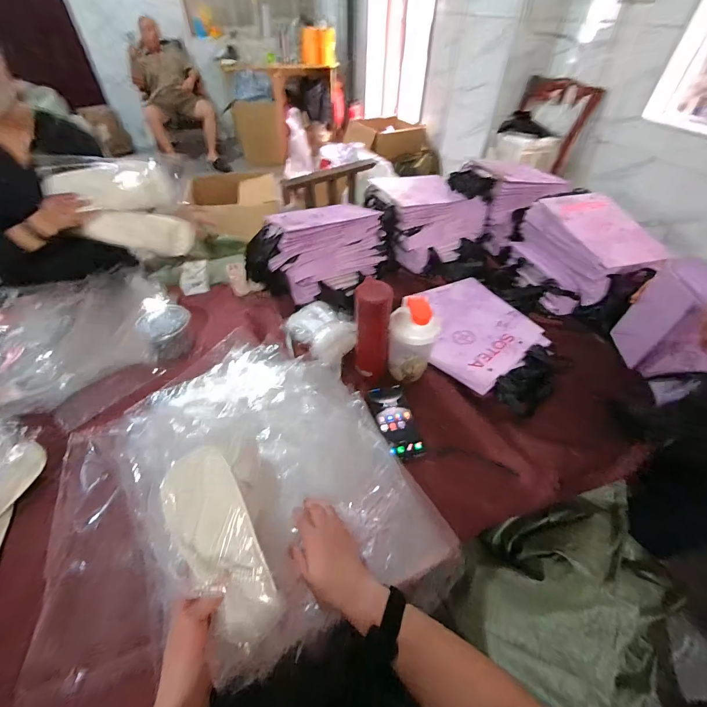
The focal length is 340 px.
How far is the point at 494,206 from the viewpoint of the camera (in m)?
1.039

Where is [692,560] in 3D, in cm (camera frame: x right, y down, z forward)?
(118.7, 72.5, 118.2)

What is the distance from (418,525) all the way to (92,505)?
20.60 inches

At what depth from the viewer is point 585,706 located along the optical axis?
857mm

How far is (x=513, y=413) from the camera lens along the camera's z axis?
67.1cm

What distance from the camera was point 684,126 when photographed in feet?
5.617

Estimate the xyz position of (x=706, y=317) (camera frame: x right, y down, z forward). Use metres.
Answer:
(0.640, -0.066, 0.611)

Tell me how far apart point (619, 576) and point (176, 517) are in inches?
45.79

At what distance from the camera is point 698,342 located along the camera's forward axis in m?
0.634

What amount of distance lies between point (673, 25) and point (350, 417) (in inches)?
91.67

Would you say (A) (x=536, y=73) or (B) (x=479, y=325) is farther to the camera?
(A) (x=536, y=73)

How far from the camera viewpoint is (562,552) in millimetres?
920

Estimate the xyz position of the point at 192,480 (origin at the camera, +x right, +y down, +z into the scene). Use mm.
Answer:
(-220, 174, 461)

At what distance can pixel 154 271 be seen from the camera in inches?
41.97

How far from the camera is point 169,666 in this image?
14.20 inches

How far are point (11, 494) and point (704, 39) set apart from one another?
9.340 feet

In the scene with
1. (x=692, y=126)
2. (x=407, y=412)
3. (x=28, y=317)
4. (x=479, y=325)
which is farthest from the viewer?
(x=692, y=126)

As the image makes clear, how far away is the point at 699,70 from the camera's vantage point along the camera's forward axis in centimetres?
162.4

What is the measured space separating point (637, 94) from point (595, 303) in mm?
1720

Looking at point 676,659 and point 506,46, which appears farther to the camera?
point 506,46

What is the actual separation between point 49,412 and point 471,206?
117.9 cm

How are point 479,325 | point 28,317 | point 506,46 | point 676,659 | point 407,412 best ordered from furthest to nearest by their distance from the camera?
point 506,46, point 676,659, point 28,317, point 479,325, point 407,412
